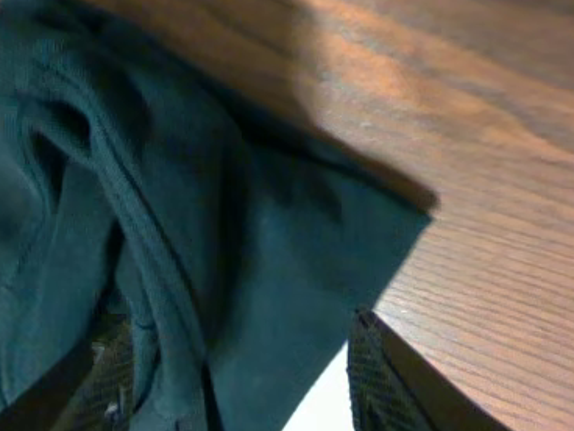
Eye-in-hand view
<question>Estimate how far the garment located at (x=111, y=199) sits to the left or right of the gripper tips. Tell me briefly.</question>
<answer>Approximately 1.6 inches to the left.</answer>
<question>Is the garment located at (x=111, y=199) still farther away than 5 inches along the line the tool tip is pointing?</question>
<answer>No.</answer>
